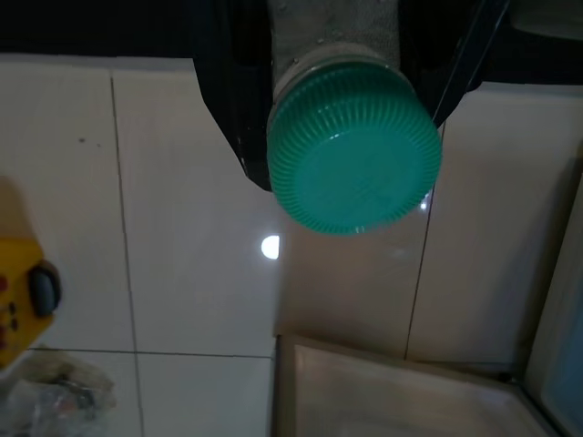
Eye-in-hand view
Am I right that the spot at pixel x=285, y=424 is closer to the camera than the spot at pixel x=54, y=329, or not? Yes.
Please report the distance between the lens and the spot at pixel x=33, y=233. 69.7 centimeters.
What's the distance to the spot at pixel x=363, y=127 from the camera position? 6.1 centimeters.
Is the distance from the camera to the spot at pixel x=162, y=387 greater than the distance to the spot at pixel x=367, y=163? Yes.
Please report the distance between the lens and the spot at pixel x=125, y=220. 70.1 centimeters.
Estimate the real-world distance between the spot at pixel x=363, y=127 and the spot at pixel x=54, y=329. 90.2 centimeters.
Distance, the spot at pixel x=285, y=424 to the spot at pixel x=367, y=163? 52.0 centimeters.
